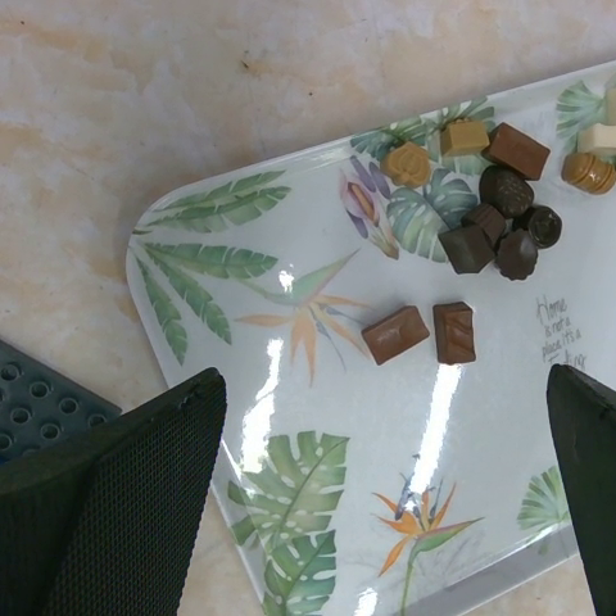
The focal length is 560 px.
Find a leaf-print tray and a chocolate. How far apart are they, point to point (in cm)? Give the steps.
Leaf-print tray: at (386, 487), depth ≈ 34.7 cm
Chocolate: at (398, 333), depth ≈ 31.7 cm
Offset in the image plane ≈ 9.8 cm
Depth offset = 34.7 - 31.7 = 3.0 cm
Straight-line distance = √(offset in the image plane² + depth offset²) = √(9.8² + 3.0²) = 10.2 cm
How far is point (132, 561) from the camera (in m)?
0.094
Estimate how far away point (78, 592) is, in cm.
7.8
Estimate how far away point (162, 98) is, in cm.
28.8
